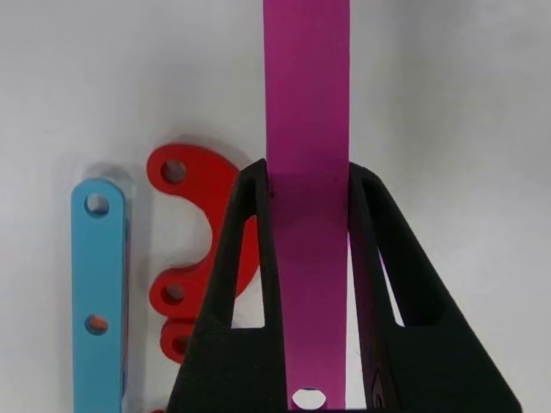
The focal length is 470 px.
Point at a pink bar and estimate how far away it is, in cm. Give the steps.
Location: (306, 83)
Opposite edges: (268, 172), (348, 172)
Size in pixels = 348 - 268 = 80 px
Physical size: about 2.0 cm
Distance from the camera = focal length * physical size / size in pixels = 470 * 2.0 / 80 = 11.8 cm
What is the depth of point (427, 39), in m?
0.170
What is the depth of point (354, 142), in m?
0.180
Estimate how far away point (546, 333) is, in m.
0.199
